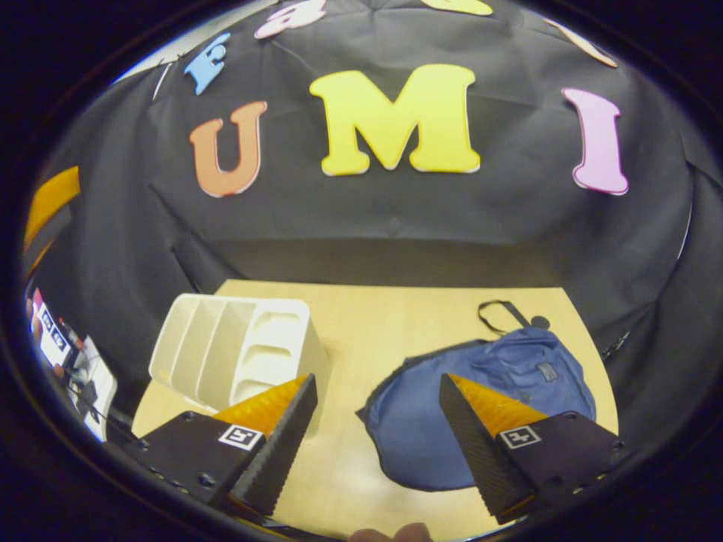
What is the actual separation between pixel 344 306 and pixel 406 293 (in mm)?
174

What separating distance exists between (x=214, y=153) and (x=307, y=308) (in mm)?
622

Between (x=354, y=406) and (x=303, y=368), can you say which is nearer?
(x=303, y=368)

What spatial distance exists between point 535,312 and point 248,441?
0.696 m

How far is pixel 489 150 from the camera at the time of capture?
405 mm

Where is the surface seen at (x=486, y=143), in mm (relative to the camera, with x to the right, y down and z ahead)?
(246, -304, 398)

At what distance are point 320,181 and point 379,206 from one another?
15.8 centimetres

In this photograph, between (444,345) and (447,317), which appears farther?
(447,317)

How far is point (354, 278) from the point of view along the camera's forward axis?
2.343 ft

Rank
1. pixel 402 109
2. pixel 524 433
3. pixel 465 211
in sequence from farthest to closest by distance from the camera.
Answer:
pixel 465 211 → pixel 402 109 → pixel 524 433

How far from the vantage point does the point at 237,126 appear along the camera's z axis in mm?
505

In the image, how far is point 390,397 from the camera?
37.1 cm

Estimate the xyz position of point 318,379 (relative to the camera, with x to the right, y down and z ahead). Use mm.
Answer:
(-79, 221, 405)

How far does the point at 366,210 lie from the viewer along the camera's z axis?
1.857ft

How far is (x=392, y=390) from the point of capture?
1.258 feet

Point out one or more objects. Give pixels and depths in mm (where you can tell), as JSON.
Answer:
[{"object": "table", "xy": [386, 316], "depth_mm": 606}, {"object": "bookshelf", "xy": [236, 351]}, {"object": "schoolbag", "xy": [419, 418], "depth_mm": 321}]

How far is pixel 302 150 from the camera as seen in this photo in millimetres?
529

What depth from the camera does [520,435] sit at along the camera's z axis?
0.178 feet
